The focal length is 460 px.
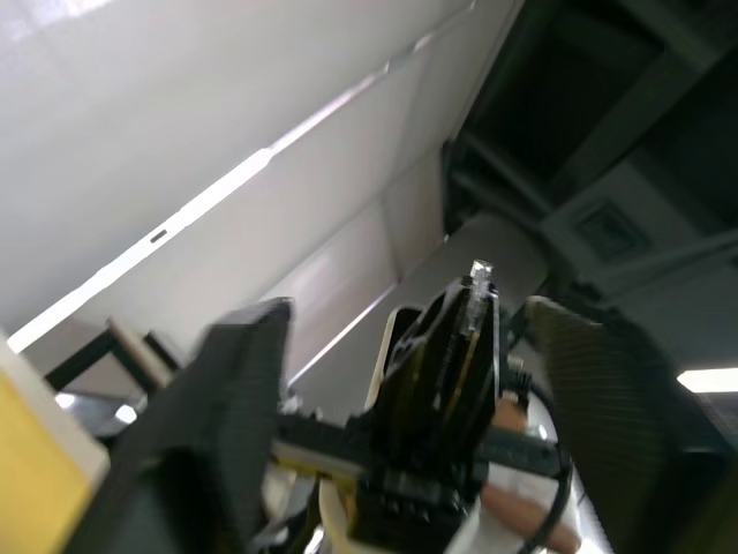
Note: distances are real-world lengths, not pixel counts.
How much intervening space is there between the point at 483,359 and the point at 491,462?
2.08 inches

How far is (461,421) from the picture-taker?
137mm

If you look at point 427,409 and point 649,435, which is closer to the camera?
point 649,435

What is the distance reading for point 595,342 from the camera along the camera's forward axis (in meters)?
0.08

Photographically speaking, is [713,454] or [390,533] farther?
[390,533]

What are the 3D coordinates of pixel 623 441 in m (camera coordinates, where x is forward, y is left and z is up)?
(0.068, -0.039, -0.025)

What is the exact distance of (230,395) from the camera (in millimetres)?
63

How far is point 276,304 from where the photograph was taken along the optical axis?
3.69 inches

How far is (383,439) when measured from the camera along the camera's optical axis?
0.15 m

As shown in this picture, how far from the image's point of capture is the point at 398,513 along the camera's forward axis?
0.15m

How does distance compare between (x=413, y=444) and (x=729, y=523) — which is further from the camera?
(x=413, y=444)

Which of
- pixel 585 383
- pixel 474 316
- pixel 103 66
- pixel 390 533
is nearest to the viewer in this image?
pixel 585 383

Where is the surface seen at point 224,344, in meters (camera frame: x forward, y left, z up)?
(0.074, 0.023, -0.011)

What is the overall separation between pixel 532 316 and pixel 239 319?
0.06 metres

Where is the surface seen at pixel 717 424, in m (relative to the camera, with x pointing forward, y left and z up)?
(0.058, -0.046, -0.019)

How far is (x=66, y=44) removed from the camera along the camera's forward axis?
0.83 metres

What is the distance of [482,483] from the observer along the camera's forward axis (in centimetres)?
14.8

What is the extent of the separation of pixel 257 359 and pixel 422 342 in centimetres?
6.1

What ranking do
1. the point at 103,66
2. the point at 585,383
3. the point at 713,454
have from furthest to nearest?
the point at 103,66 > the point at 585,383 > the point at 713,454

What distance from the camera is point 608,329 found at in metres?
0.08

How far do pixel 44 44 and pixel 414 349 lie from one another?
3.299ft

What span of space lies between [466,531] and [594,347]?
4.27 inches
